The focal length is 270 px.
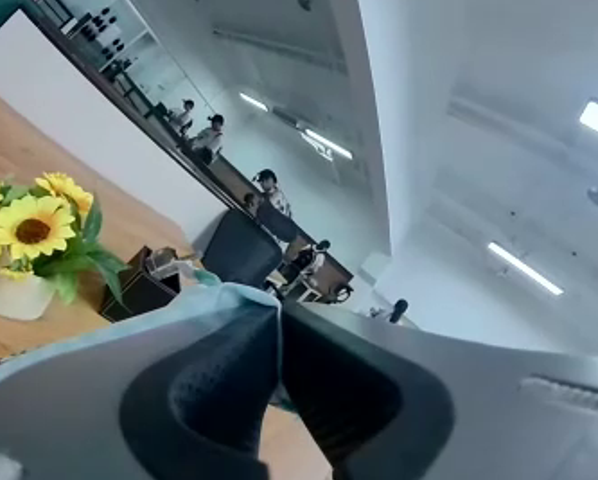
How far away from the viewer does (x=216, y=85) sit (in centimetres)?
504.6

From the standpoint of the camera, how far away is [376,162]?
249.1cm

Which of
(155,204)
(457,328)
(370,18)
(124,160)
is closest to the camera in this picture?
(124,160)

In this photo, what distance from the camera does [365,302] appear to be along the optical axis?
477.0cm

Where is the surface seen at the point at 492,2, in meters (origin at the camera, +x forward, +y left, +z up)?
(1.370, -1.634, 1.766)

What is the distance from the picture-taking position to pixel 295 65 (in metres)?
3.75

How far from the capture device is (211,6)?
139.32 inches

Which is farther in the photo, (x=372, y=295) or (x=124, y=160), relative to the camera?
(x=372, y=295)

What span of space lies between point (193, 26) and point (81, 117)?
17.436 ft

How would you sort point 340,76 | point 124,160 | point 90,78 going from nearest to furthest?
point 90,78 → point 124,160 → point 340,76

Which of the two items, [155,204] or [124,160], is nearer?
[124,160]

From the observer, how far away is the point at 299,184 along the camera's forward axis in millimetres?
5205

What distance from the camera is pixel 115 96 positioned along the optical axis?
63.7 cm

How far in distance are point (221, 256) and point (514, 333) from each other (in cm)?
495.3

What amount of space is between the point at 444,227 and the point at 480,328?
6.099 feet

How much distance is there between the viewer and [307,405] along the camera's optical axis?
0.327 ft

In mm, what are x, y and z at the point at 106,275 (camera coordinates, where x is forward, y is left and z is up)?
(301, 237, -56)

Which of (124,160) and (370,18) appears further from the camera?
(370,18)

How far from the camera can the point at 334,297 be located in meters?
2.29

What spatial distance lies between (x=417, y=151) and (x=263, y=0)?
299.7 centimetres

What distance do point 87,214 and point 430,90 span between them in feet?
9.23

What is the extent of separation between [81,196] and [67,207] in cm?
6.3

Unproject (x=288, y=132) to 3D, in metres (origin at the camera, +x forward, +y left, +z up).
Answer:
(5.331, 0.215, 2.238)
